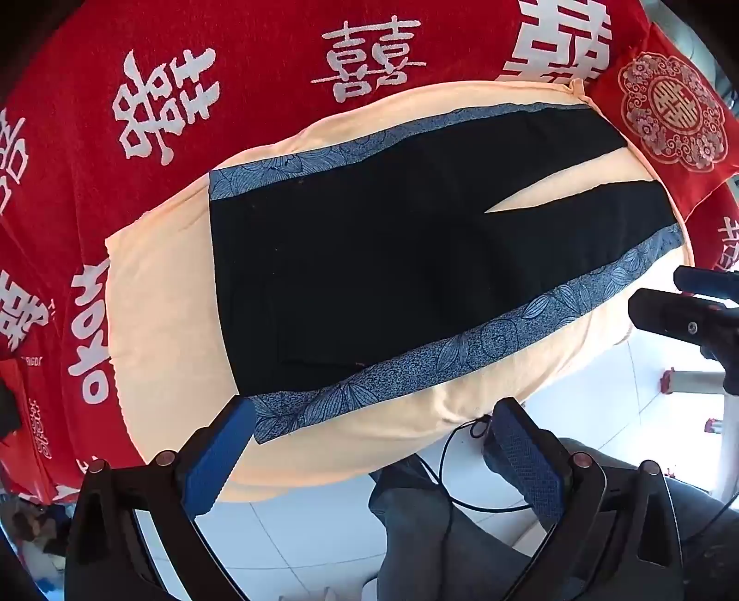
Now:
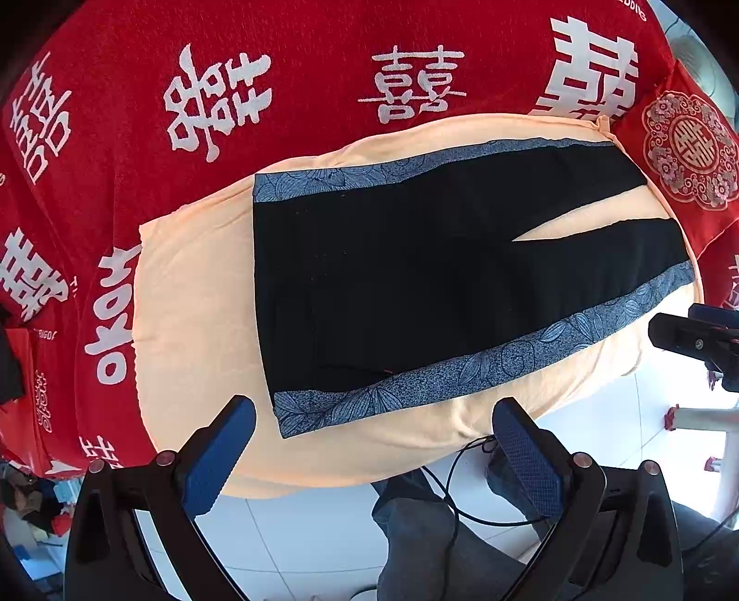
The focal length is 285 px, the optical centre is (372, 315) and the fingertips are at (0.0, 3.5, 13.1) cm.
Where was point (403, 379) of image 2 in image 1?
[376, 371]
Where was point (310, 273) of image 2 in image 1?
[270, 267]
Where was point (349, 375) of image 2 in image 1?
[318, 372]
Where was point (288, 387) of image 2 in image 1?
[257, 390]
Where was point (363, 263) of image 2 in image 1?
[324, 251]
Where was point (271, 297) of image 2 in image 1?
[232, 298]
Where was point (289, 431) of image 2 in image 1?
[263, 436]
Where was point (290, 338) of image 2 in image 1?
[254, 338]
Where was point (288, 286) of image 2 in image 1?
[248, 284]
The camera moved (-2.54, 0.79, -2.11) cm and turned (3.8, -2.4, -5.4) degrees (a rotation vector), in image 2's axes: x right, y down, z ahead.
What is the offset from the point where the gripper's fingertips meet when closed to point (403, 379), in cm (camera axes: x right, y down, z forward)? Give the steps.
Match in image 1: (376, 371)
Lens distortion: too large to triangulate
Depth ≈ 30.9 cm
Right of the camera ≈ 3.5 cm
Down from the camera ≈ 7.1 cm
Offset = (right, down, depth) − fingertips = (3.5, 7.1, 30.9) − (0.0, 3.5, 13.1) = (3.5, 3.6, 17.8) cm
Between the fingers? no
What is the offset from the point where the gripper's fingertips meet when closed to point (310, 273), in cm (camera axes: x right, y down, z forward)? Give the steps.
Match in image 1: (270, 267)
Lens distortion: too large to triangulate
Depth ≈ 35.3 cm
Right of the camera ≈ -7.8 cm
Down from the camera ≈ -5.3 cm
Offset = (right, down, depth) − fingertips = (-7.8, -5.3, 35.3) − (0.0, 3.5, 13.1) = (-7.8, -8.8, 22.2) cm
Between the fingers? no
